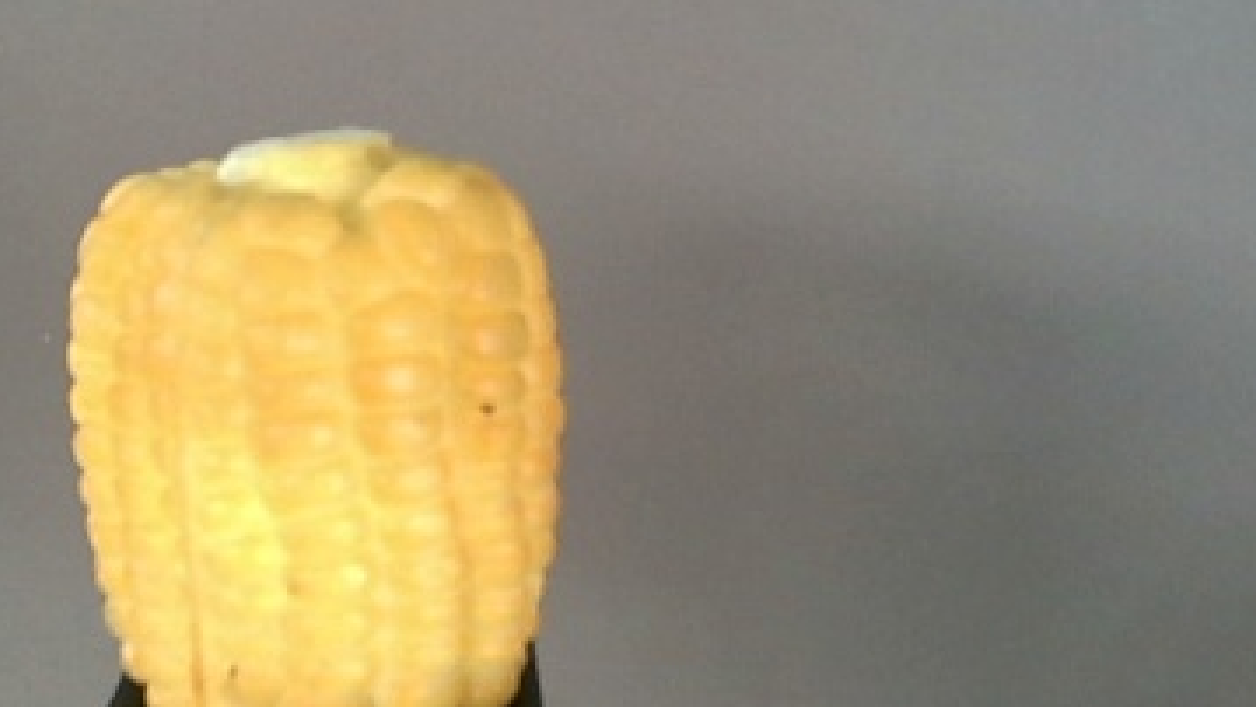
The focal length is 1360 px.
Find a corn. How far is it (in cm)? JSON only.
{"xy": [313, 341], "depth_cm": 11.5}
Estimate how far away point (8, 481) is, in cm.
44.6
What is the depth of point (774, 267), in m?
0.42
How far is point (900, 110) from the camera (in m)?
0.41
